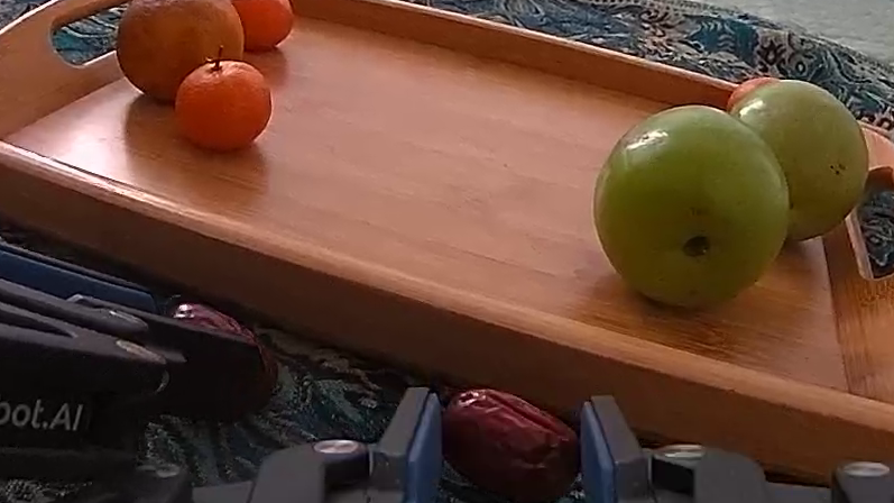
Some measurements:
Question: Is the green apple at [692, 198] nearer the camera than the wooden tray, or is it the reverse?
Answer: the green apple

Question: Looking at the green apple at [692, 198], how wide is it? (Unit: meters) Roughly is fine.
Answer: 0.06 meters

